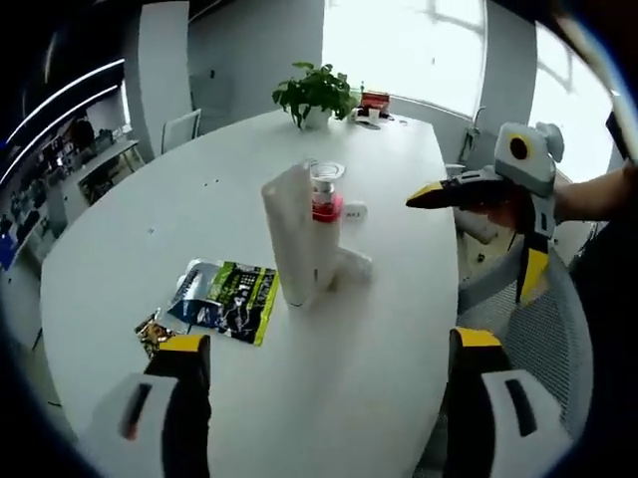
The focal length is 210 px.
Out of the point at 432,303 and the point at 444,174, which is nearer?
the point at 432,303

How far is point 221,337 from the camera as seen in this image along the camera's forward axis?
22.1cm

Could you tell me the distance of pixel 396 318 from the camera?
254 millimetres

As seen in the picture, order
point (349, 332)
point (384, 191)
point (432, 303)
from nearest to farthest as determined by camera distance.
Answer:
point (349, 332), point (432, 303), point (384, 191)

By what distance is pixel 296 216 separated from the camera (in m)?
0.158

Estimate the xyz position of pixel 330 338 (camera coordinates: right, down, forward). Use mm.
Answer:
(9, 121, 234)

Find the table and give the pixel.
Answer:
(130, 229)

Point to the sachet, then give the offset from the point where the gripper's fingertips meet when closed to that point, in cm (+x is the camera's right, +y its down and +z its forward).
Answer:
(227,298), offset (-12.9, 3.3, 13.6)

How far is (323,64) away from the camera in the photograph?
1795 mm

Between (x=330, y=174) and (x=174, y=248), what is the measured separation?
325 millimetres

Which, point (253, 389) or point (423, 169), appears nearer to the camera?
point (253, 389)

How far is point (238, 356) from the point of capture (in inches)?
8.17

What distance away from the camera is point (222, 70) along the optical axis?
79.87 inches

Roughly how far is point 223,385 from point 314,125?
990 millimetres

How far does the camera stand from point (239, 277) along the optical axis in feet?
0.945

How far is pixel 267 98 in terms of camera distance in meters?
2.232

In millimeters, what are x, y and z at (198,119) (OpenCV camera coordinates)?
(-826, -786, 1055)

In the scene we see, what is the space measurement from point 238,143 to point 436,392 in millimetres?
927

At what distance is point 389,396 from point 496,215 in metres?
0.253
